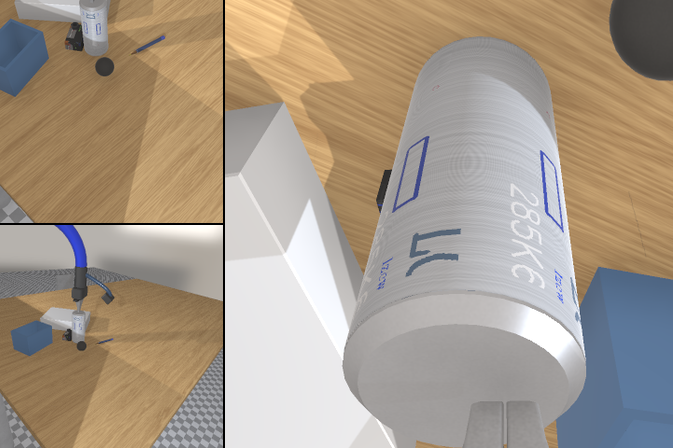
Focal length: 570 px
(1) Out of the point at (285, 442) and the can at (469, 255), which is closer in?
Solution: The can at (469, 255)
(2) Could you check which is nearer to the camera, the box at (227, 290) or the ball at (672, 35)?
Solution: The ball
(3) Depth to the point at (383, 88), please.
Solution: 227 mm
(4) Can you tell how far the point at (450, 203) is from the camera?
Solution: 132 mm
